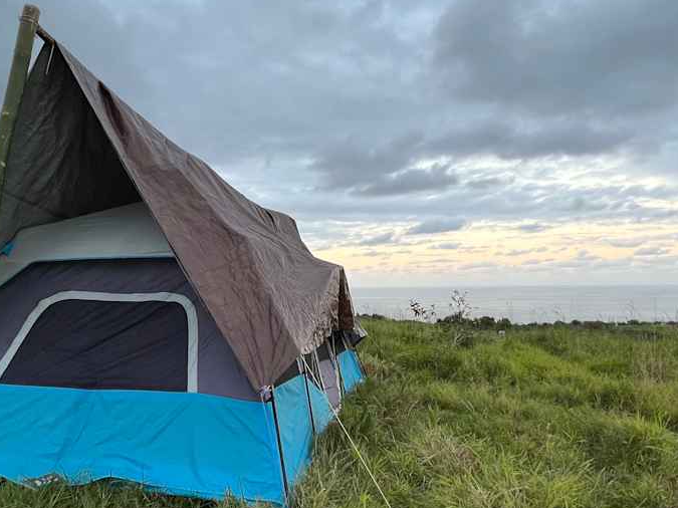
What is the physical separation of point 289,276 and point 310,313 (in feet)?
1.10

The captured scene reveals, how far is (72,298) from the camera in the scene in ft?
11.8

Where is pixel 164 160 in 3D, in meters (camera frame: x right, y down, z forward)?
(-1.04, -0.54, 3.20)

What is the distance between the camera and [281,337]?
2783 mm

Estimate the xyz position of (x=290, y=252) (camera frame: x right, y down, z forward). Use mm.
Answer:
(-416, 21, 4664)

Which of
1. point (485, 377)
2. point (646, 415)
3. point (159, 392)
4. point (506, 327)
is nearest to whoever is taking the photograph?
point (159, 392)

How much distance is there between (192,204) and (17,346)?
1.68m

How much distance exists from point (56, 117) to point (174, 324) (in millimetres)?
1447

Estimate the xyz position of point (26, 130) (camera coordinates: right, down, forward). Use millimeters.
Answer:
(-1874, -722, 3294)

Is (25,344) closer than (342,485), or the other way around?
(342,485)

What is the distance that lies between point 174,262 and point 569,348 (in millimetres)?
6819

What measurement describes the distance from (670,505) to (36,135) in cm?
432

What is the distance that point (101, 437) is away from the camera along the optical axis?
319cm

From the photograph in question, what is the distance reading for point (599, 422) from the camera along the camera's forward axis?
161 inches

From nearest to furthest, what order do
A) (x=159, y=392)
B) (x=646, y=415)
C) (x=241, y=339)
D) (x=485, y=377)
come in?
(x=241, y=339) < (x=159, y=392) < (x=646, y=415) < (x=485, y=377)

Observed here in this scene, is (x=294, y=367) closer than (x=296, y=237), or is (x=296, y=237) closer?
(x=294, y=367)

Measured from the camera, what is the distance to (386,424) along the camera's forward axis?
4.36 meters

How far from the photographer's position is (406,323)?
412 inches

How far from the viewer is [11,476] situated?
10.1ft

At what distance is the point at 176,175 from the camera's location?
3139mm

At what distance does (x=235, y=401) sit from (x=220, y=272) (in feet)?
2.66

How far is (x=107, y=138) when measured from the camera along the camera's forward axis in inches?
126

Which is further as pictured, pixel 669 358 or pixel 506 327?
pixel 506 327
